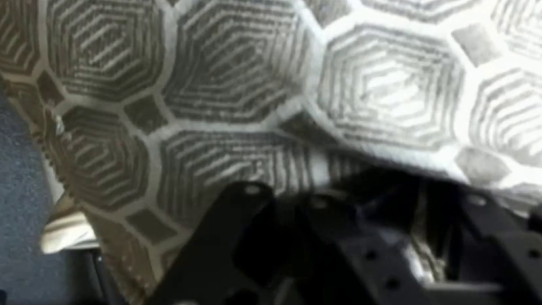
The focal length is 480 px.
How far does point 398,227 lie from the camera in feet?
0.436

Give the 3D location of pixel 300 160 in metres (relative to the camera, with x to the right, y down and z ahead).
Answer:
(0.008, 0.002, 0.130)

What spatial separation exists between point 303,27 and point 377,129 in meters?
0.030

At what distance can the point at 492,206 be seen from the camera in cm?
12.1

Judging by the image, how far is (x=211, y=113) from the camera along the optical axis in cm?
13.5

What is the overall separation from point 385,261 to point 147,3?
0.092m

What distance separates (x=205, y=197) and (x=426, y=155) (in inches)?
2.52

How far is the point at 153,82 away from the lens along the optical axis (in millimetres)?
138

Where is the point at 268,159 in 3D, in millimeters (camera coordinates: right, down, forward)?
(0, 2, 134)

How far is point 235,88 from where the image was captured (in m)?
0.129

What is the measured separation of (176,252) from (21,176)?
1066 millimetres

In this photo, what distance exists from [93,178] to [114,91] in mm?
30

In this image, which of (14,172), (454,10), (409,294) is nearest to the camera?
(409,294)

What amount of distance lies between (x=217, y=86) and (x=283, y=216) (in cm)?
4.1

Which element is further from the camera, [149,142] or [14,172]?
[14,172]

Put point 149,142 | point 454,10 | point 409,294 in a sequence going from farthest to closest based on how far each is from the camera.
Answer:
1. point 149,142
2. point 454,10
3. point 409,294

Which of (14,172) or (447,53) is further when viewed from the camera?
(14,172)

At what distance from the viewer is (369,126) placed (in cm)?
11.5

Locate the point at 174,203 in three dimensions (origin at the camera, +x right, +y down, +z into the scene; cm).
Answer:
(-2.8, 1.5, 14.7)

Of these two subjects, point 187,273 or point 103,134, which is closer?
point 187,273

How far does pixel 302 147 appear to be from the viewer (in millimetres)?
129

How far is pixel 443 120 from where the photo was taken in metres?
0.116

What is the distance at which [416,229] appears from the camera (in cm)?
13.5
